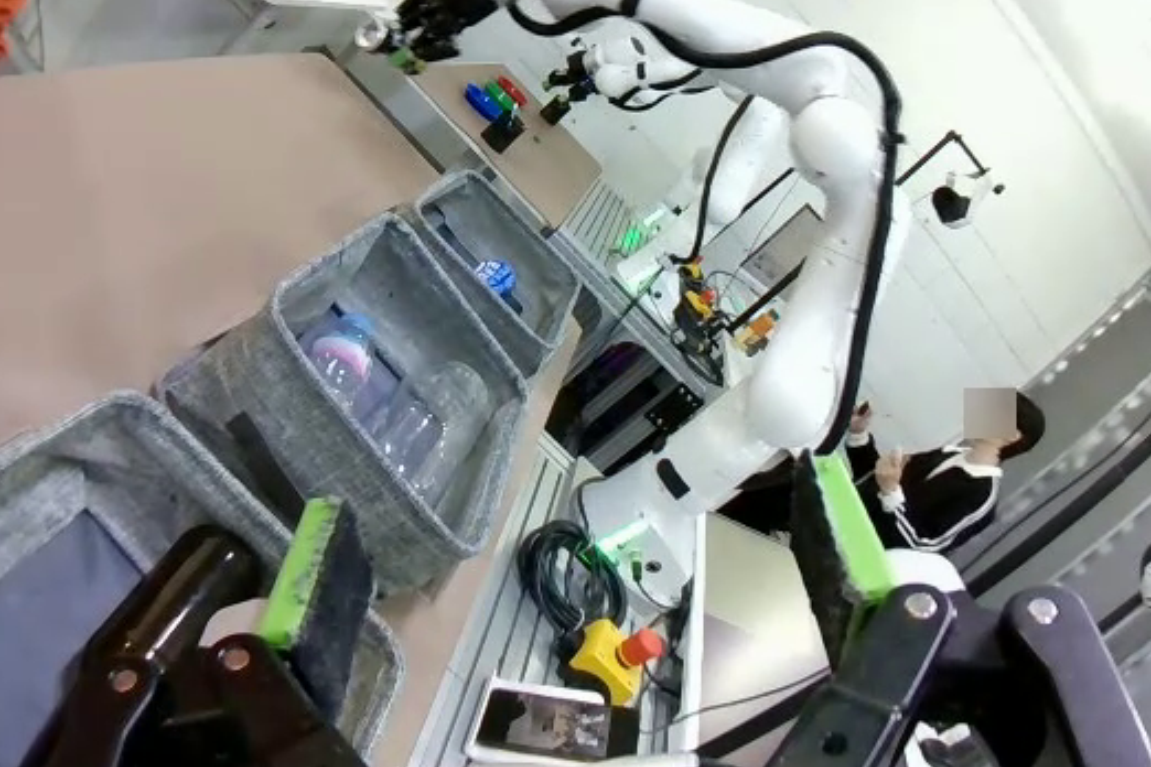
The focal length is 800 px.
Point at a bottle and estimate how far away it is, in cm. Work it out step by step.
Location: (340, 351)
Endpoints: (326, 329), (369, 376)
Span in pixels = sqrt((369 - 326)**2 + (376 - 329)**2) = 64 px
True span ~ 5.6 cm
Distance from the camera = focal length * true span / span in pixels = 800 * 5.6 / 64 = 70.0 cm
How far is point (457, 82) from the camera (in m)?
2.33
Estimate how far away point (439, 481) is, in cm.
66.2
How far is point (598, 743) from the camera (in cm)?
65.6
